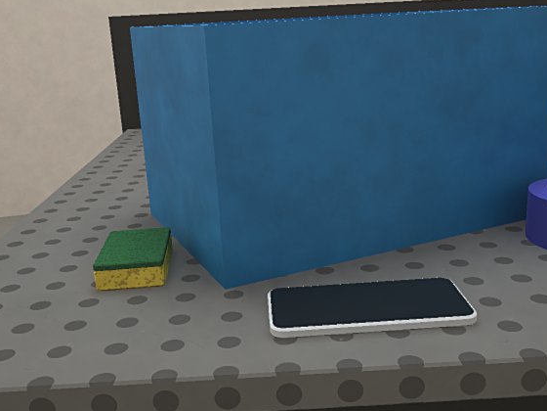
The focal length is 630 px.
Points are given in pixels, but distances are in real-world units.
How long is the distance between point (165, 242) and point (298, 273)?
130mm

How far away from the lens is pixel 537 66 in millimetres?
636

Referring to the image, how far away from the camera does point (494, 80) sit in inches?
24.31

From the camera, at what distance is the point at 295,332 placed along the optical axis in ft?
1.50

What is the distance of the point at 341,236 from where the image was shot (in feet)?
1.92

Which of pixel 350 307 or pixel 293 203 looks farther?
pixel 293 203

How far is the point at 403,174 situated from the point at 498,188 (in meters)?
0.12

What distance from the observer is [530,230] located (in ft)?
2.02

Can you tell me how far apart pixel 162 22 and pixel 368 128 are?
35.08 inches

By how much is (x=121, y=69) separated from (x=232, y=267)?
936 millimetres

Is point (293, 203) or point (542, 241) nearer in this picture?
point (293, 203)

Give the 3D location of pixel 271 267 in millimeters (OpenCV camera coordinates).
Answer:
(-2, 55, 562)

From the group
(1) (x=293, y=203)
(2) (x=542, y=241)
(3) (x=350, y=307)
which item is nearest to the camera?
(3) (x=350, y=307)

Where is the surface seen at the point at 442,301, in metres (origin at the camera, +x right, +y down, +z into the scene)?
(0.130, 0.074, 0.484)

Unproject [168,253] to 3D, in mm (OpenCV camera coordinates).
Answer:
(-100, 46, 604)

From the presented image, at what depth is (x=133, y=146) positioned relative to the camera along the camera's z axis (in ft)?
3.96

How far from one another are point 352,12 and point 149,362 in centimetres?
107.1

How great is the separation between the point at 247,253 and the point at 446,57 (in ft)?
0.85

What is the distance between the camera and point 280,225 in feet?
1.82

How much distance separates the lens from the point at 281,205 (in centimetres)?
55.1

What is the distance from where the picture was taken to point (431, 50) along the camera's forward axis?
22.74 inches

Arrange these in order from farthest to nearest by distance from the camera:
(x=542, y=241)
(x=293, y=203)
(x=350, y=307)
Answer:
(x=542, y=241) > (x=293, y=203) > (x=350, y=307)
